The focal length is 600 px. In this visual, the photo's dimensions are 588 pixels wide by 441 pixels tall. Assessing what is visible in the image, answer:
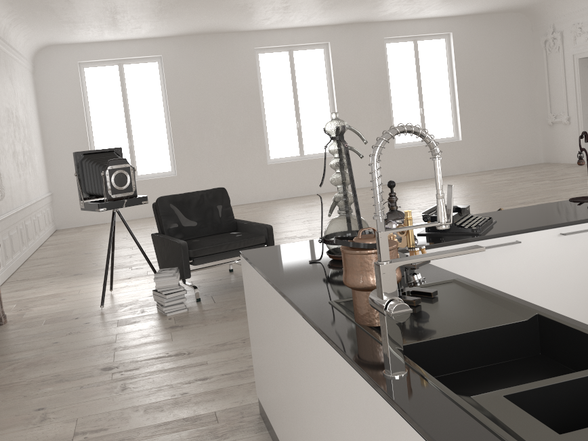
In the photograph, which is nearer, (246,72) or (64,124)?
(64,124)

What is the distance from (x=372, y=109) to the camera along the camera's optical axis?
46.0ft

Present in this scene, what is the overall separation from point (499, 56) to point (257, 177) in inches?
267

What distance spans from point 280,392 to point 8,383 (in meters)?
2.45

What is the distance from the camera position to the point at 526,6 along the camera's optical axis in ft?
46.0

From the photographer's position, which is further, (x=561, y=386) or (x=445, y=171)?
(x=445, y=171)

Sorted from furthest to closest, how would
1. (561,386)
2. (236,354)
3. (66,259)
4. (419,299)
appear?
(66,259), (236,354), (419,299), (561,386)

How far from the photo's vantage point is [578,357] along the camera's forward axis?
159cm

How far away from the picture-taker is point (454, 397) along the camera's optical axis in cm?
127

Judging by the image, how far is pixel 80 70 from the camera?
489 inches

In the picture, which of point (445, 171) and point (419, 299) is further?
point (445, 171)

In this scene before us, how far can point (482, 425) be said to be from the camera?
3.82 feet

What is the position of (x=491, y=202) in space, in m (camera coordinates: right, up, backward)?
(3.16, 0.29, -9.69)

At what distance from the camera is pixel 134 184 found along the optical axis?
19.1 feet

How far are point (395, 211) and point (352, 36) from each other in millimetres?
11703

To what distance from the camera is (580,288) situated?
3038 millimetres

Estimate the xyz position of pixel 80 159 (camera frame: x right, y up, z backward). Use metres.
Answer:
(-2.13, 0.61, -5.91)

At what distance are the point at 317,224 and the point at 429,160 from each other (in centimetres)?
608

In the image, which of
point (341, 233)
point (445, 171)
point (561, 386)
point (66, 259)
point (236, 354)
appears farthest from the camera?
point (445, 171)

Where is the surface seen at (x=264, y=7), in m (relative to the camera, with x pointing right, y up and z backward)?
(-0.54, 3.93, -10.81)

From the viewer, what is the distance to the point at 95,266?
7.96 m

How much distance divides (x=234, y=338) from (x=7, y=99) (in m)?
6.75

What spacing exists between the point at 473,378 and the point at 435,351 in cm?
12
